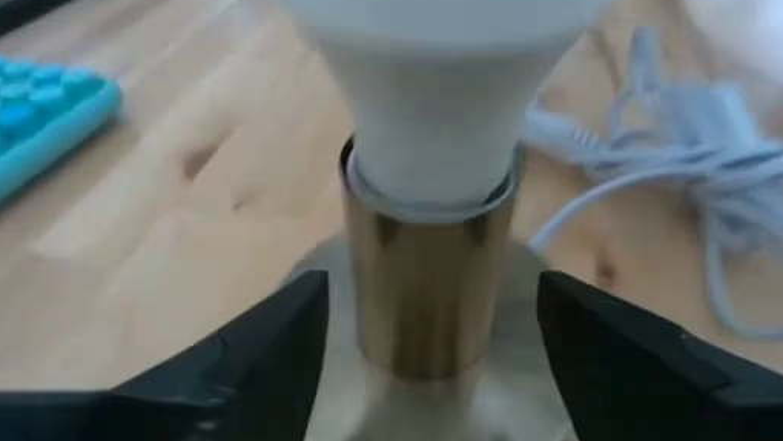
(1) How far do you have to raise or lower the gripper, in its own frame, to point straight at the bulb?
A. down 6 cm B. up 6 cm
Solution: B.
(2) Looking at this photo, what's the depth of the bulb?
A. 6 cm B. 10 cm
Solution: A.
